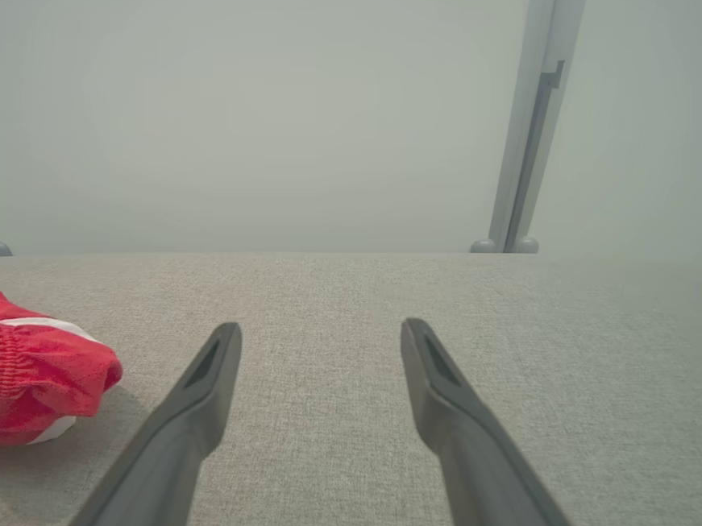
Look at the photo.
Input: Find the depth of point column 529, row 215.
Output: The depth is 65.0cm.
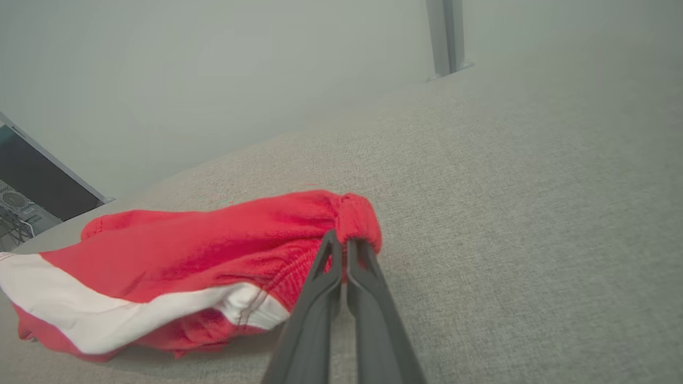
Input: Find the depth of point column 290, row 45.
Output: The depth is 52.7cm.
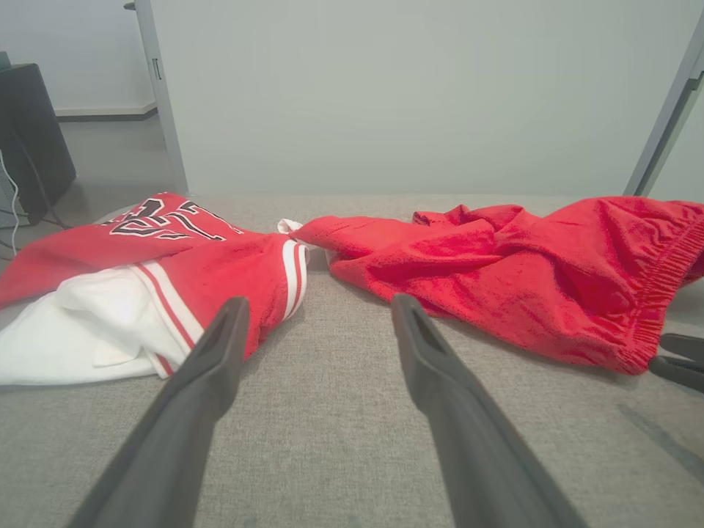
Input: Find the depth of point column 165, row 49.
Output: The depth is 57.9cm.
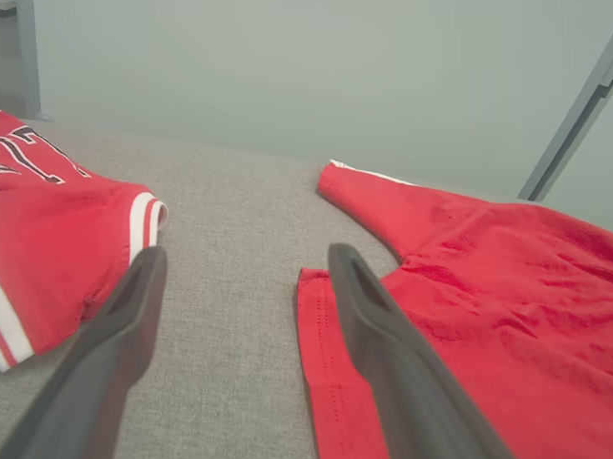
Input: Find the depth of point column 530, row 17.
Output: The depth is 68.4cm.
